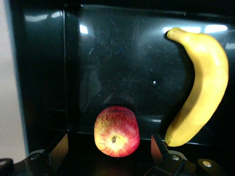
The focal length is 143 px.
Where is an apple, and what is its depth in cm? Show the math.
Location: (116, 131)
Edge pixels: (116, 105), (116, 157)
Span in pixels = 157 - 105 = 52 px
Physical span ≈ 7.7 cm
Depth = focal length * physical span / span in pixels = 143 * 7.7 / 52 = 21.2 cm
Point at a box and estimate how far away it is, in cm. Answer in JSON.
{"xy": [121, 66], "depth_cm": 23.1}
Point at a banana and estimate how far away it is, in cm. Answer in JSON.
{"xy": [200, 92], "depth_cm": 20.3}
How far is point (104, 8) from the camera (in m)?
0.21
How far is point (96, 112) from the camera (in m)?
0.26
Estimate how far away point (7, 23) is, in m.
0.12
